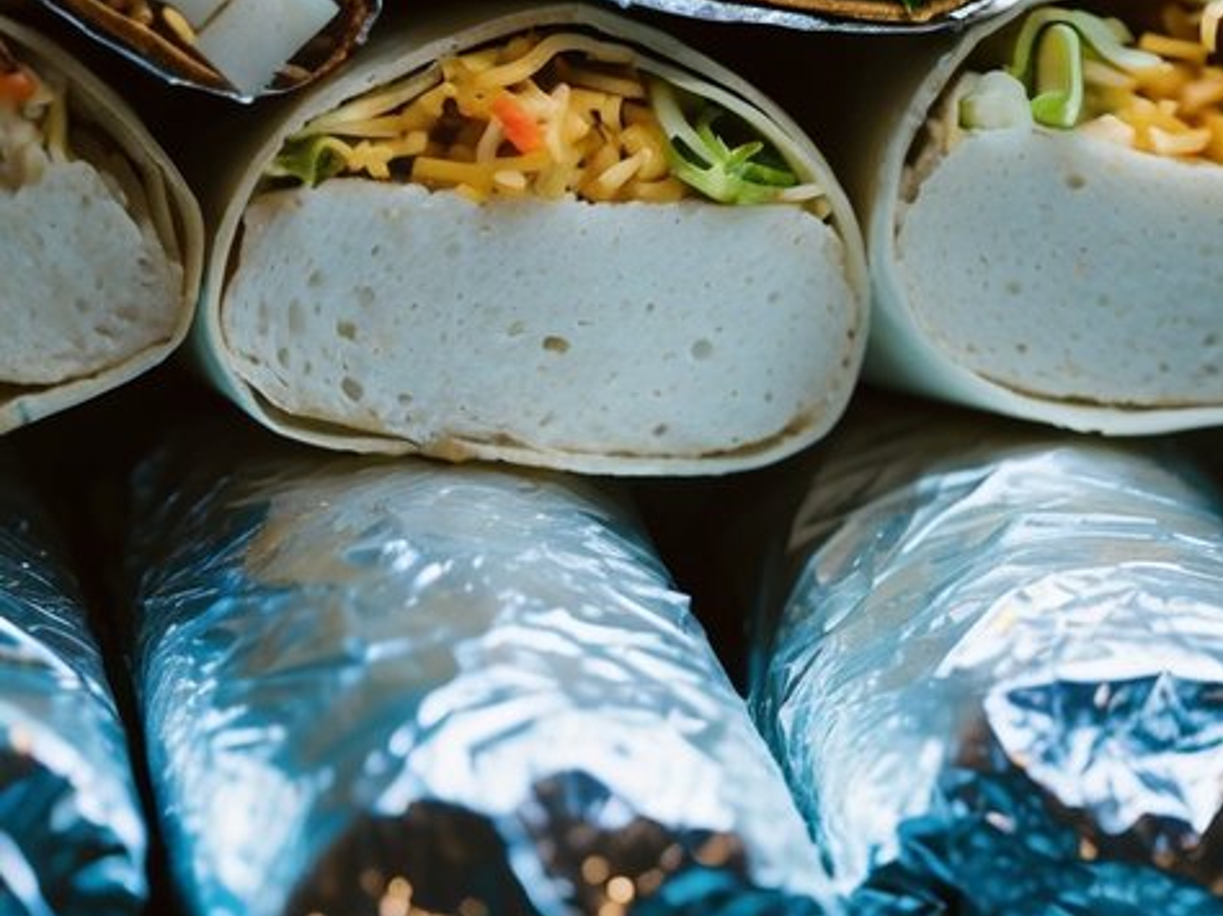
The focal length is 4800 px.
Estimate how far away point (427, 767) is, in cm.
49.8
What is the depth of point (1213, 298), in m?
0.587
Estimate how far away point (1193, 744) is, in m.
0.525
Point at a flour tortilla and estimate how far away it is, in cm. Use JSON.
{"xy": [535, 298], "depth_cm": 56.2}
